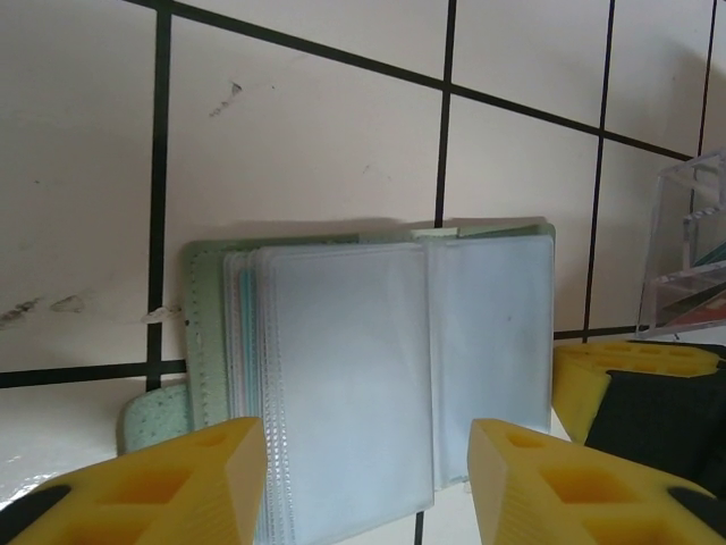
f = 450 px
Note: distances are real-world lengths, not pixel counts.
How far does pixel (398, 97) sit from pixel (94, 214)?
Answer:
4.1 in
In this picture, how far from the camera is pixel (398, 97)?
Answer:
6.3 in
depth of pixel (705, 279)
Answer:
9.0 in
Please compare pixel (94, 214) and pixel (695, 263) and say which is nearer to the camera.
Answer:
pixel (94, 214)
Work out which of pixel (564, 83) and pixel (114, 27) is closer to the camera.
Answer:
pixel (114, 27)
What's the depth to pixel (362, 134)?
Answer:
6.0 in
